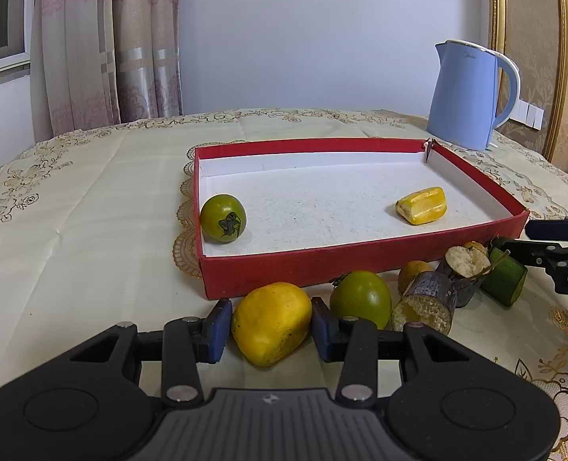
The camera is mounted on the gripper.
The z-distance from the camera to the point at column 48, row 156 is 38.9 cm.
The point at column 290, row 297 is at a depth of 14.0 cm.
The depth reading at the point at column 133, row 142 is 42.6 cm.
